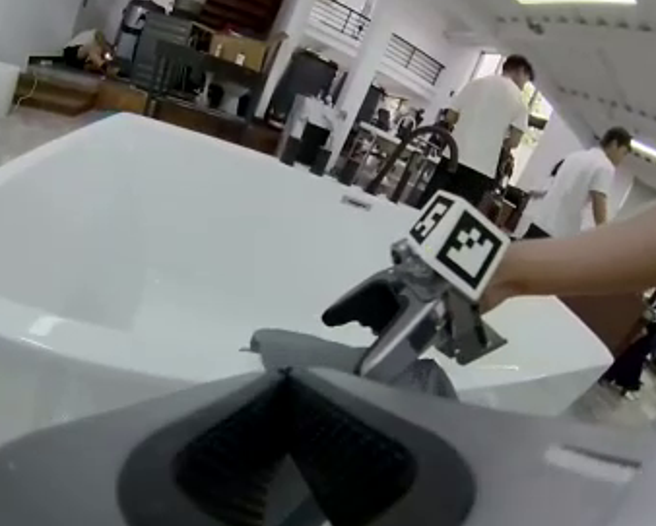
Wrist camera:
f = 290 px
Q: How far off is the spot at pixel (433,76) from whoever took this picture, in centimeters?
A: 709.2 centimeters
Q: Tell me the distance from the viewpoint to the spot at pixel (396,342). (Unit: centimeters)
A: 23.9 centimeters
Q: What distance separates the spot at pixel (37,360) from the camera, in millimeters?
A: 141 millimeters
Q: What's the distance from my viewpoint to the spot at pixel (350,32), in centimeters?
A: 646.4 centimeters
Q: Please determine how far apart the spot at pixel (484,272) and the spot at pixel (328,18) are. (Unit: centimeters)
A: 872.1 centimeters
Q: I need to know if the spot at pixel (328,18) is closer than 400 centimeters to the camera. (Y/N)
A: N
